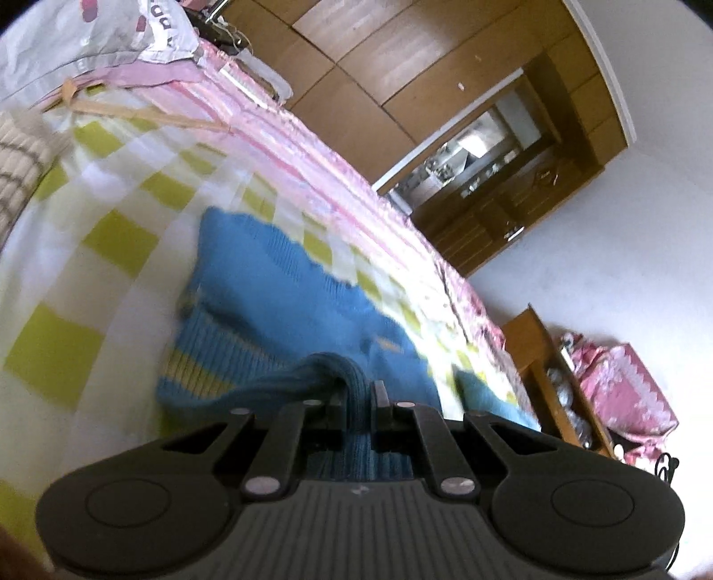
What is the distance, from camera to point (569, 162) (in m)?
2.458

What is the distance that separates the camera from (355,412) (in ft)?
0.467

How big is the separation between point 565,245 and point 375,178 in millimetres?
1644

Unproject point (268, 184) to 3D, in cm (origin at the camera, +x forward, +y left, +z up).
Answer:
(52.5, 15.3, 21.2)

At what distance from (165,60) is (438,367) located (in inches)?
31.36

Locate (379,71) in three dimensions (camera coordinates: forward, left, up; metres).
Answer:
(1.790, -0.135, 1.569)

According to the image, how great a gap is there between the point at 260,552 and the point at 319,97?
2.340 m

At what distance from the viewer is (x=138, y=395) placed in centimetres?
16.9

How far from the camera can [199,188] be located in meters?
0.345

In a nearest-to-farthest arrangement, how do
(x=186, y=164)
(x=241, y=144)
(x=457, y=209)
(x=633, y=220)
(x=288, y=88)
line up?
(x=186, y=164) → (x=241, y=144) → (x=288, y=88) → (x=633, y=220) → (x=457, y=209)

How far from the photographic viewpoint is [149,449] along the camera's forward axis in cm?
6.3

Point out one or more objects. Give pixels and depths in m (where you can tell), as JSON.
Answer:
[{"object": "striped beige cloth", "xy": [21, 155]}, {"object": "green-and-white checked bedsheet", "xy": [111, 201], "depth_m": 0.223}, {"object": "small blue knit sweater", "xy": [285, 291], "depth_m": 0.320}, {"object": "pink striped cover", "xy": [291, 134]}, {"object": "wooden wardrobe", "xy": [401, 68], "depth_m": 1.782}]

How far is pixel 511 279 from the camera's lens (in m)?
2.556

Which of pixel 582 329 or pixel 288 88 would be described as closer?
pixel 288 88

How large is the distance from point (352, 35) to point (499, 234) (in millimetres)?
2008

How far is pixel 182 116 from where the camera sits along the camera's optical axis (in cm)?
45.2

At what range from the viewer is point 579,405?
1.401m

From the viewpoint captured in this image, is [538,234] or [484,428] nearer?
[484,428]
